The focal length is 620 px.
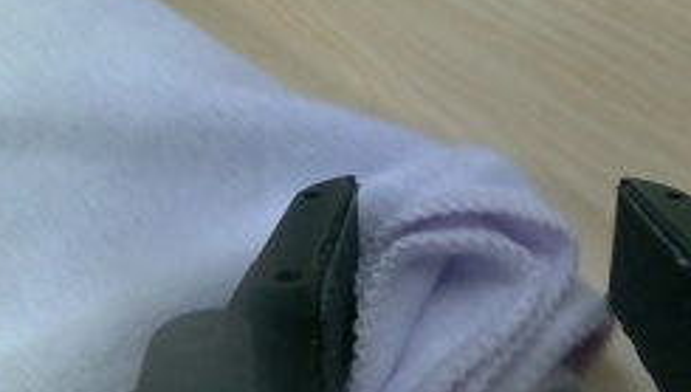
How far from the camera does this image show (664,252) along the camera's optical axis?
76 millimetres

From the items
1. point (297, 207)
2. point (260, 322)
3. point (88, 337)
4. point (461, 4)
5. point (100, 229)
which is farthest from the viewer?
point (461, 4)

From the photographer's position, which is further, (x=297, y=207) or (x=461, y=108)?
(x=461, y=108)

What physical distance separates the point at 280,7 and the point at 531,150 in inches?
3.40

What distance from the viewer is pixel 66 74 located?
172 mm

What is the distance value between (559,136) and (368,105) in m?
0.049

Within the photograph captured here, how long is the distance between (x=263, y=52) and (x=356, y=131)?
0.161 feet

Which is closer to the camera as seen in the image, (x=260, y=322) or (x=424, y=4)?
(x=260, y=322)

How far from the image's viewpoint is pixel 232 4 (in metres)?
0.186

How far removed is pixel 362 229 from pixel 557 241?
0.035m

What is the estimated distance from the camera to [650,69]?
14.8 cm

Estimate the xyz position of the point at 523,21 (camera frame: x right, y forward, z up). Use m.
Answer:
(0.049, 0.163, 0.048)

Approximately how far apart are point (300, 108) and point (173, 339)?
0.089 metres

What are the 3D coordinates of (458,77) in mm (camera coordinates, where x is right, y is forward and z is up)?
(30, 158, 31)

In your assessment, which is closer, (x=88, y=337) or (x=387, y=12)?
(x=88, y=337)

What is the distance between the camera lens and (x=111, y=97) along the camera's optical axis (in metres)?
0.161

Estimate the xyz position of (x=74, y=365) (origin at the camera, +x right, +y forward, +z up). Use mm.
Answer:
(-48, 120, -31)

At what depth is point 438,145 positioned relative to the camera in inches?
5.69

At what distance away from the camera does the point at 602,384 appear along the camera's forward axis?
10.4cm

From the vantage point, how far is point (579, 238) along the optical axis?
0.131m

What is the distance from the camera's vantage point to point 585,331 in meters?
0.101

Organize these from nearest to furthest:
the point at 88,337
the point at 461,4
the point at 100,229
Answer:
the point at 88,337, the point at 100,229, the point at 461,4

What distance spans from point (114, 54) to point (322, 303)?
0.126 metres
